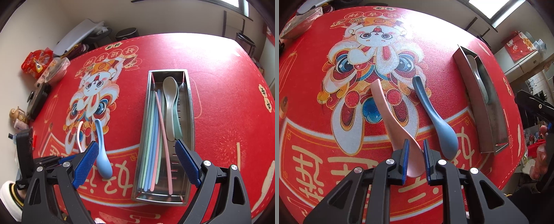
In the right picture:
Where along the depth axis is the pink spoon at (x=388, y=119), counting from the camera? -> Somewhere near 12.9 cm.
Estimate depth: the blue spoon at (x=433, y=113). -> Close to 16.3 cm.
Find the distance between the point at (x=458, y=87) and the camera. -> Around 21.9 cm.
